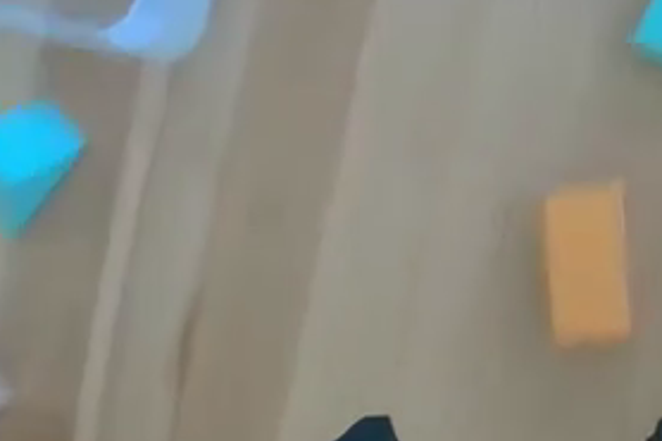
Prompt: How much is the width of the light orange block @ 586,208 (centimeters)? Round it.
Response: 3 centimeters

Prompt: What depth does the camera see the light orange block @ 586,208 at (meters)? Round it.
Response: 0.31 meters

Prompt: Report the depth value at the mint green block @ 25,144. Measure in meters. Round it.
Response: 0.33 meters

